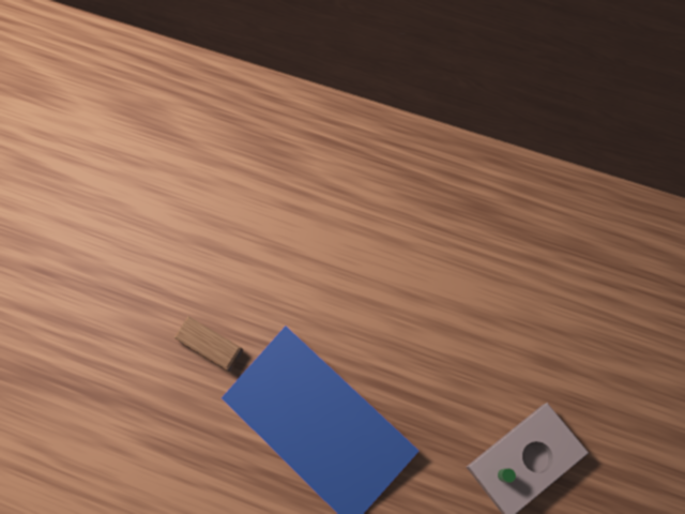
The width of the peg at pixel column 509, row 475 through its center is 0.8 centimeters.
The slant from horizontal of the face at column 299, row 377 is 12°.
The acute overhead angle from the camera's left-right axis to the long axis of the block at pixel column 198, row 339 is 30°.
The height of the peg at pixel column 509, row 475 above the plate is 1.5 centimeters.
